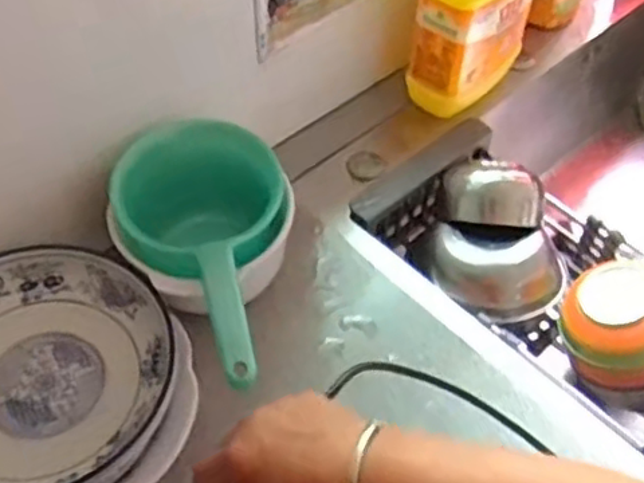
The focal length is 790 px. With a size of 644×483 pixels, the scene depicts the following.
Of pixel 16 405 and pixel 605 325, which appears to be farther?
pixel 605 325

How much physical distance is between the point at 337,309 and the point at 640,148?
640 mm

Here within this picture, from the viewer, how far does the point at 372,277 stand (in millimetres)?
719

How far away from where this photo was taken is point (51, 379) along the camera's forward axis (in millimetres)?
599

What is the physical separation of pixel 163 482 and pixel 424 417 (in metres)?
0.207

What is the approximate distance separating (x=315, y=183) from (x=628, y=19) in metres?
0.466

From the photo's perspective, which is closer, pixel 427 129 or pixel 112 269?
pixel 112 269

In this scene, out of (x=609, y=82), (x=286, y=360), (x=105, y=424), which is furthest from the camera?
(x=609, y=82)

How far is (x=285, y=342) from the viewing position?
26.24 inches

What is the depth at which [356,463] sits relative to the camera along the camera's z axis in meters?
0.421

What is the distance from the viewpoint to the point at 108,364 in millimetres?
605

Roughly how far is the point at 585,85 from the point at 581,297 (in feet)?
1.321

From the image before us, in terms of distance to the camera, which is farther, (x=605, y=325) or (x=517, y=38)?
(x=517, y=38)

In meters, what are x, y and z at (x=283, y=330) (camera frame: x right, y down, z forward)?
(-0.032, 0.076, 0.674)

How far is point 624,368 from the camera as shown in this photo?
681 millimetres

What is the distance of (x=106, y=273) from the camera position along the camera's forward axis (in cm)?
63.2

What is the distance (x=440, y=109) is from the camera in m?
0.827

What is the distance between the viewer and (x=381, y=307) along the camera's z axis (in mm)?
695

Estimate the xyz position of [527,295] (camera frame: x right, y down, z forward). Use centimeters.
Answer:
(19.6, 5.2, 74.3)

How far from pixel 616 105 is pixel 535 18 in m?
0.236

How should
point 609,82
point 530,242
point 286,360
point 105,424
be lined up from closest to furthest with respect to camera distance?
point 105,424 < point 286,360 < point 530,242 < point 609,82

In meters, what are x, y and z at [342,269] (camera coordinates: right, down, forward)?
(0.020, 0.025, 0.723)

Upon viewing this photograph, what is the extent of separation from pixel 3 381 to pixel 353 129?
1.377ft
